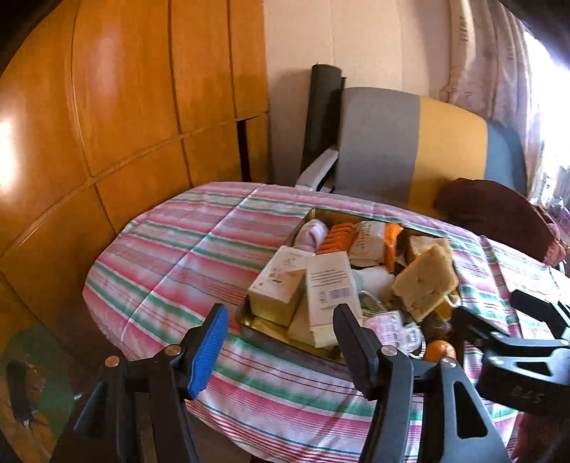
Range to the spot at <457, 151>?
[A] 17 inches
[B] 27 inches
B
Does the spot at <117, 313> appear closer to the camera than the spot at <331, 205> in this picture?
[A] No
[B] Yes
B
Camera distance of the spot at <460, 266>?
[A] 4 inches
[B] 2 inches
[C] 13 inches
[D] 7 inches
C
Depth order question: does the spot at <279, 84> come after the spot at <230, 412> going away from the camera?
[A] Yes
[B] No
A
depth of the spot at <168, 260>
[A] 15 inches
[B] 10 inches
A
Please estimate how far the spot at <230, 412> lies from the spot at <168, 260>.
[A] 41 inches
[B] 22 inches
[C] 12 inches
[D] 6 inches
C
